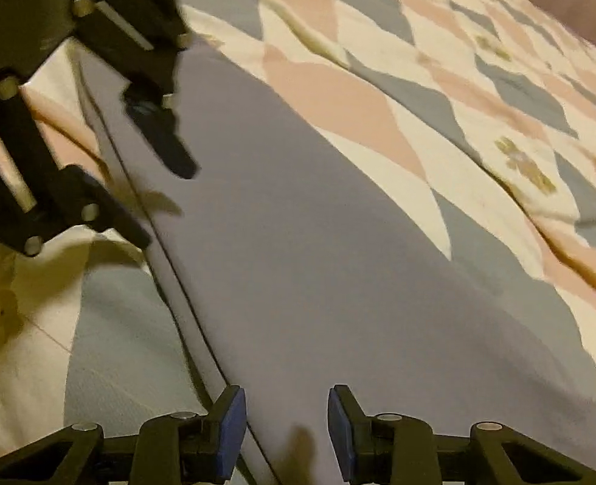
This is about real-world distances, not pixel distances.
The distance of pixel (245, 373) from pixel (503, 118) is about forty-five centimetres.
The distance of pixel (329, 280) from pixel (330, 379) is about six centimetres.
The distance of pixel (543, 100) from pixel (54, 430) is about seventy centimetres.
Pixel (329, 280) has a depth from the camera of twenty-five centimetres.
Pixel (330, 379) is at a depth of twenty-one centimetres.
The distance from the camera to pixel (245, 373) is twenty centimetres.
